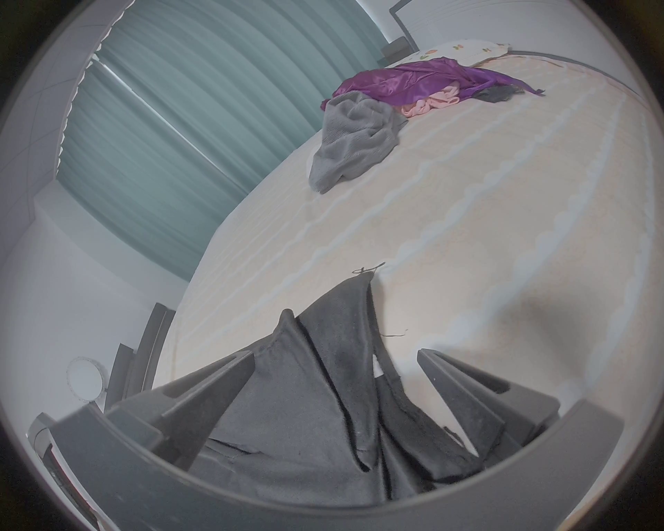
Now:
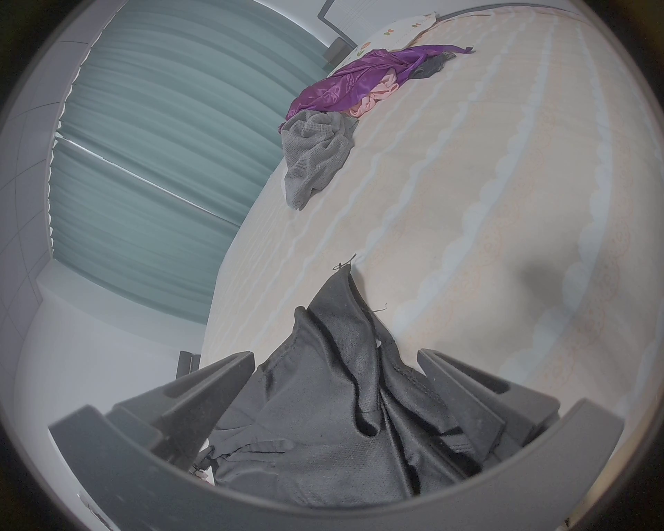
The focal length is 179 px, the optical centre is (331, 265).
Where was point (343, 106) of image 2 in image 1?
[397, 102]
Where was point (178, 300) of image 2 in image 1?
[167, 251]
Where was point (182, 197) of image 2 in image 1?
[198, 149]
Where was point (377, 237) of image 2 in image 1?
[412, 251]
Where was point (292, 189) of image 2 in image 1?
[320, 169]
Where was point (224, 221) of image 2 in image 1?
[233, 183]
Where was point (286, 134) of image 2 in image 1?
[331, 109]
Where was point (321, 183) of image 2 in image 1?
[353, 172]
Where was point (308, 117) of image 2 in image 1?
[359, 99]
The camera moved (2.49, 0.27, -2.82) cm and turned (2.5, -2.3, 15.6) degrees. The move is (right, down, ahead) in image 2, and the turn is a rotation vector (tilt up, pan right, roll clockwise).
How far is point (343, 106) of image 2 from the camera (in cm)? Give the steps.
Match in image 1: (397, 102)
Lens distortion: too large to triangulate
Estimated depth ~ 31.9 cm
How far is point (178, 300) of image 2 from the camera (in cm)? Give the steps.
Match in image 1: (167, 251)
Lens distortion: too large to triangulate
Estimated depth ~ 177.4 cm
